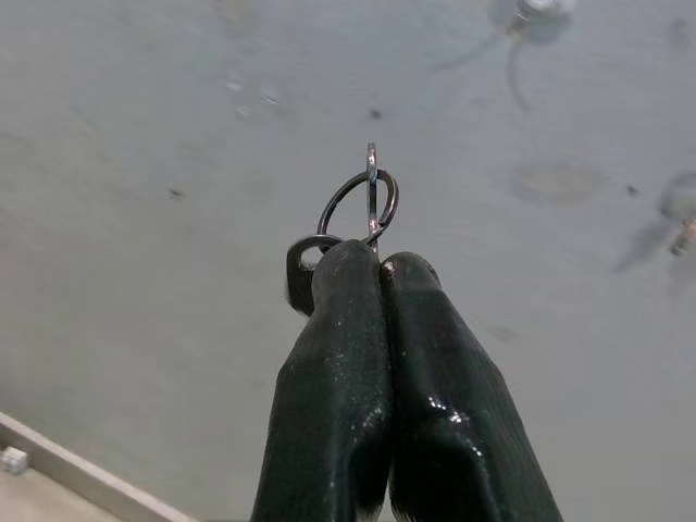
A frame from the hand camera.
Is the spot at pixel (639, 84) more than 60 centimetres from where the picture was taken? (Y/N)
N

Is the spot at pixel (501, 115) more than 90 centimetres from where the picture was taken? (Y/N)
N

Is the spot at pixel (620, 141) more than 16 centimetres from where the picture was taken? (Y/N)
Y

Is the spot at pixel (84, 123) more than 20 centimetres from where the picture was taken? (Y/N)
Y

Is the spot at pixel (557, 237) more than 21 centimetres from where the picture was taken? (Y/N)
Y

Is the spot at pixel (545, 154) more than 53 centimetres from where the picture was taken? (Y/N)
N

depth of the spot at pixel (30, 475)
81.4 centimetres

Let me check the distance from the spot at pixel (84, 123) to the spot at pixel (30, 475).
69.4 centimetres

